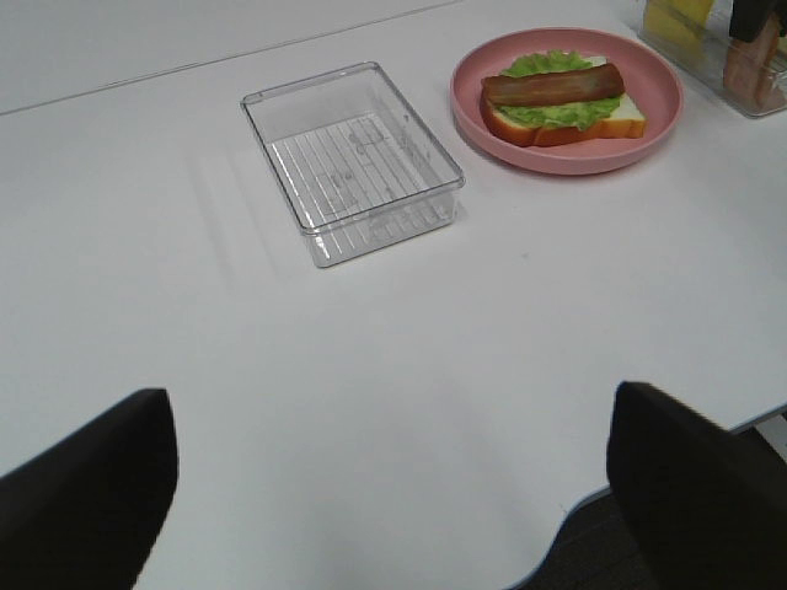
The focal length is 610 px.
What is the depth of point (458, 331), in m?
0.43
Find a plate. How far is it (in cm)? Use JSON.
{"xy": [652, 82], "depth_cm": 58.2}
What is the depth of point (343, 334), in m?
0.43
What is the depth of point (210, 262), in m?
0.48
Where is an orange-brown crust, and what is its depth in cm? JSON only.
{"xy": [605, 129], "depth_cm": 54.7}
